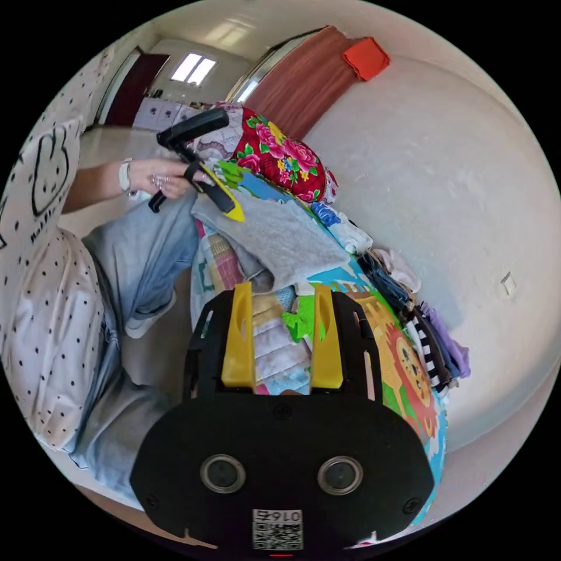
> Kindly provide the distance between the spot at pixel column 250, row 257 and the spot at pixel column 150, row 258.
[1] 268 millimetres
[2] 984 millimetres
[3] 513 millimetres
[4] 1886 millimetres
[1]
> I need to know: is the spot at pixel column 250, row 257 over 600 millimetres from the camera?
[1] No
[2] Yes
[1]
> I'd like to know how much farther the spot at pixel column 273, row 158 is than the spot at pixel column 235, row 149 from where the camera is.
[1] 79 millimetres
[2] 43 millimetres
[3] 271 millimetres
[4] 146 millimetres
[4]
> How far is the spot at pixel column 183, row 223 from me, looking through this camera?
[1] 735 millimetres
[2] 386 millimetres
[2]
> Of the spot at pixel column 241, row 189 and the spot at pixel column 150, row 258, which sits deeper in the scene?
[1] the spot at pixel column 241, row 189
[2] the spot at pixel column 150, row 258
[1]
> Find the distance between the spot at pixel column 217, row 243 and the camera.
[1] 1342 millimetres
[2] 661 millimetres
[3] 326 millimetres
[3]
> What's the as-the-crow-flies distance from the spot at pixel column 241, row 189 to the spot at pixel column 235, row 149?
[1] 988 millimetres
[2] 553 millimetres
[3] 309 millimetres
[4] 173 millimetres
[3]
